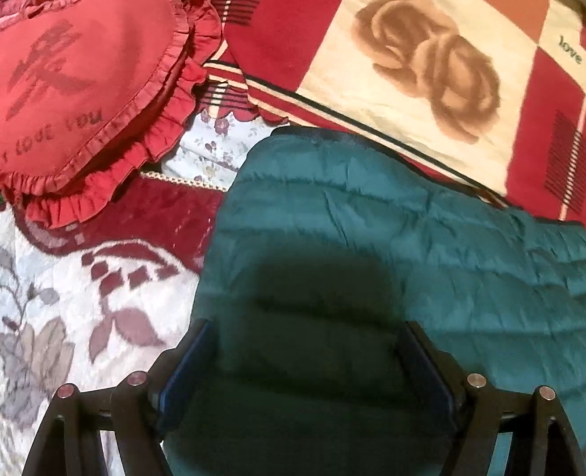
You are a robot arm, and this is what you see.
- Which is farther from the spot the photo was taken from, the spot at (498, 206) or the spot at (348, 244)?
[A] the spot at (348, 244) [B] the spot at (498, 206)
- B
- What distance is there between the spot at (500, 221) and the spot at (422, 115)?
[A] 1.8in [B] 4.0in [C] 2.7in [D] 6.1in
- D
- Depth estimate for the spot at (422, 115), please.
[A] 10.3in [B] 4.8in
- A
